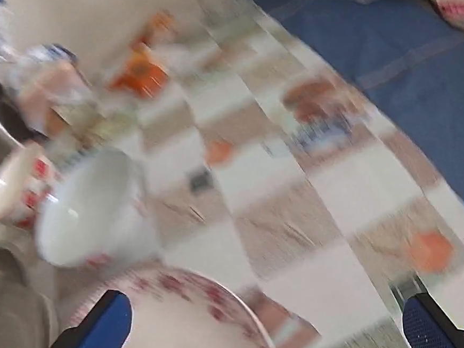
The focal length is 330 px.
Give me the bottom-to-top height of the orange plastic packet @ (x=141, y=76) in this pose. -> Its top is 4.5 cm up.
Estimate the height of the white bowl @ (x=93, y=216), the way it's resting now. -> It's 5.4 cm tall.
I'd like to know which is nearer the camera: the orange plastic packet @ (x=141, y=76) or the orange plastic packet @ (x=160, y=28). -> The orange plastic packet @ (x=141, y=76) is nearer.
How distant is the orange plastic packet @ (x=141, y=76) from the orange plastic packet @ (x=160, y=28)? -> About 12.6 cm, straight-line.
